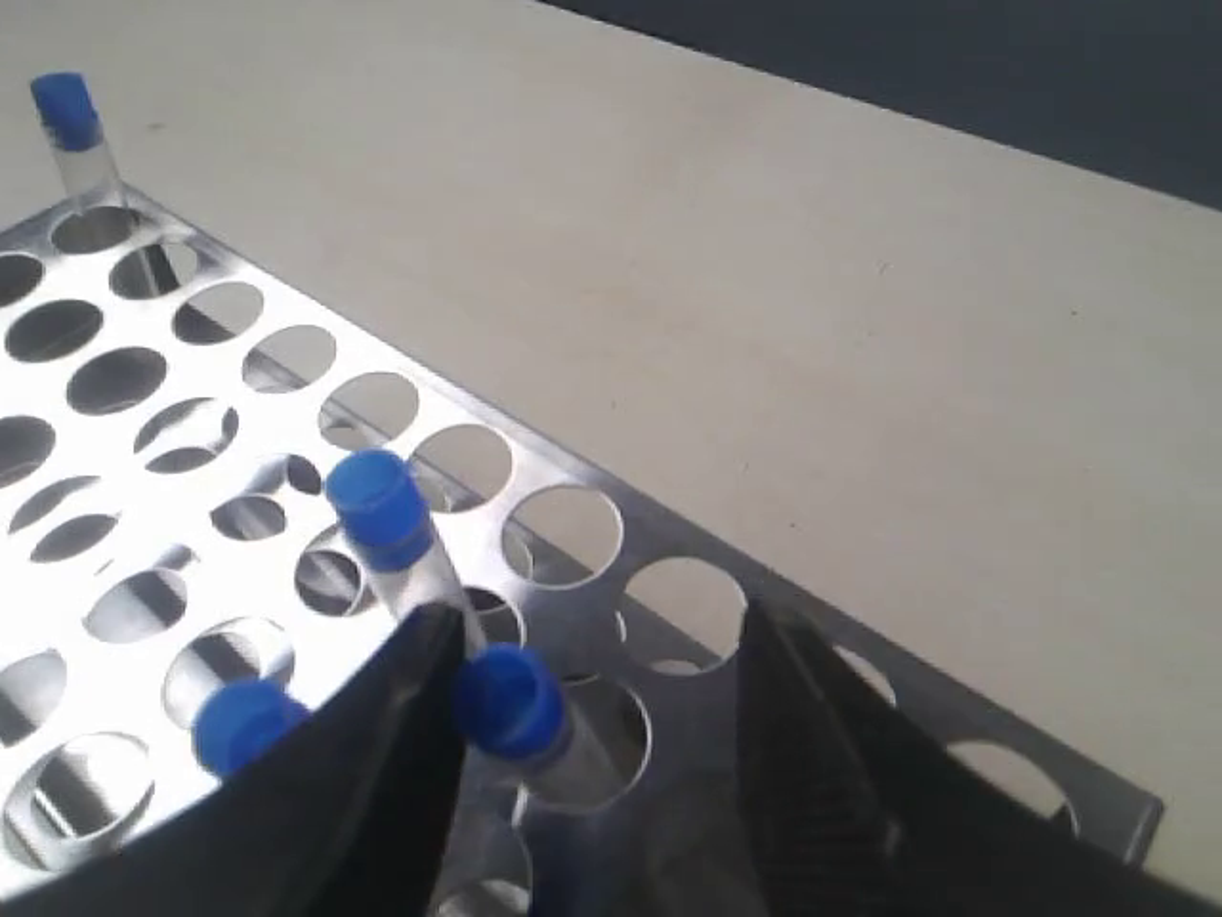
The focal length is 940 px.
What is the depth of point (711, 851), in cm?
13.0
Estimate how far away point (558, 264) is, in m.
0.354
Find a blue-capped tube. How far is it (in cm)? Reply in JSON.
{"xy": [379, 505], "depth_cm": 12.8}
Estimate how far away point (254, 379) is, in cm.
21.3
